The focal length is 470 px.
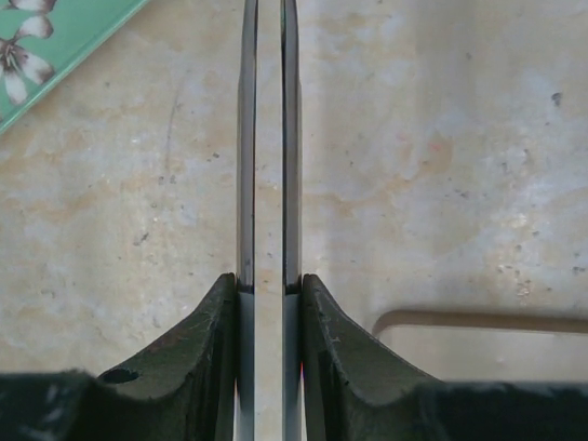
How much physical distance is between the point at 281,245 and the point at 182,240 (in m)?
0.057

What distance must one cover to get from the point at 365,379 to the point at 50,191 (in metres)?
0.253

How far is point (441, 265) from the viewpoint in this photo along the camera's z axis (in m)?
0.240

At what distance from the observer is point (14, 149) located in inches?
10.49

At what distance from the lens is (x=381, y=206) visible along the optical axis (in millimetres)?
238

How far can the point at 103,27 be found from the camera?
238 mm

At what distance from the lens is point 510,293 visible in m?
0.237

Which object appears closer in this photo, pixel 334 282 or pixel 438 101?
pixel 438 101

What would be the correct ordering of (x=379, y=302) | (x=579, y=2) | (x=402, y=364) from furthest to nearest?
(x=379, y=302)
(x=579, y=2)
(x=402, y=364)

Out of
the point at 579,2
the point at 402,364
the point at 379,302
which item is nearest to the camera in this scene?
the point at 402,364

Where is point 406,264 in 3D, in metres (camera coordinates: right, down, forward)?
(0.058, 0.023, 0.243)

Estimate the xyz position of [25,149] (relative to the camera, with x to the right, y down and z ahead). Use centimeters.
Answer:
(-15.5, -4.1, 26.5)

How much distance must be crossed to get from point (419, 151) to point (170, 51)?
0.137m

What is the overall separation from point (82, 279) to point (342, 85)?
0.617ft

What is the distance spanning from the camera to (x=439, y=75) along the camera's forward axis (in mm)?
220

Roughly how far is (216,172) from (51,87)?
3.79 inches

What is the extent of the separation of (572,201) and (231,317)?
7.36 inches

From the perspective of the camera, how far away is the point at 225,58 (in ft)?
0.771

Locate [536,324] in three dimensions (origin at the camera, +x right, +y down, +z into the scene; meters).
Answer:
(0.122, 0.052, 0.235)

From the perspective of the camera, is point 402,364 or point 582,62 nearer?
point 402,364

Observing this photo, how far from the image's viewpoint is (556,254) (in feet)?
0.752

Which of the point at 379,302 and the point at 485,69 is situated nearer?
the point at 485,69

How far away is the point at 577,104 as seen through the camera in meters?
0.213
